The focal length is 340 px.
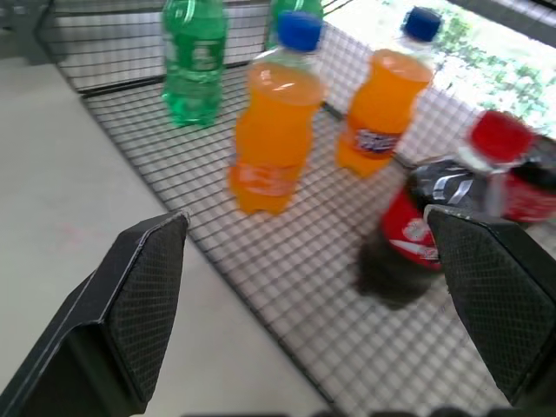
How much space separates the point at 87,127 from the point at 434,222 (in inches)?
13.58

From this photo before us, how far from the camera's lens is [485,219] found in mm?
80

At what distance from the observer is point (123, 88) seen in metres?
0.396

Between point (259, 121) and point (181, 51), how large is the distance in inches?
4.92

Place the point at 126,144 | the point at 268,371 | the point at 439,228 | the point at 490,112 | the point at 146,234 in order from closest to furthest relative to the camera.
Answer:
the point at 146,234 < the point at 439,228 < the point at 490,112 < the point at 268,371 < the point at 126,144

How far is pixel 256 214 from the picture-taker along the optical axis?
0.311 meters

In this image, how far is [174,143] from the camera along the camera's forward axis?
0.356 metres

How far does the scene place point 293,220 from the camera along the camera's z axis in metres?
0.316

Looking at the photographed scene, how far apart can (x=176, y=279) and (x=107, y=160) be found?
0.268m

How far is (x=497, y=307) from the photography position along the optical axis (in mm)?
71

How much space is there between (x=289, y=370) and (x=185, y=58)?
0.883ft

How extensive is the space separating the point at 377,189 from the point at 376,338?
0.170 m

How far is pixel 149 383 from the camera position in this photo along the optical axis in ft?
0.230

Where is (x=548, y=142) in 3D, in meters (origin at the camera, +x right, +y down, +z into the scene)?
(0.209, -0.048, 0.257)

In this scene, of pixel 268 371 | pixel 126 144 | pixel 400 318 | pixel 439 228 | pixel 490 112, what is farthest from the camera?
pixel 126 144

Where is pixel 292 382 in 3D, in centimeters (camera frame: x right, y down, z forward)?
(1.3, 11.3, 21.9)

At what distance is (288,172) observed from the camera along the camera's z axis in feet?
0.857

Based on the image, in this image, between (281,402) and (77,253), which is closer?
(281,402)

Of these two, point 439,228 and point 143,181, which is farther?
point 143,181

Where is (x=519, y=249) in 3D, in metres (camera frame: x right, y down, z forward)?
(0.050, 0.009, 0.068)

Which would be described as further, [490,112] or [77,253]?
[77,253]

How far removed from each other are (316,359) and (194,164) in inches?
8.28

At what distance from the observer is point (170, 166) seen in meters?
0.332
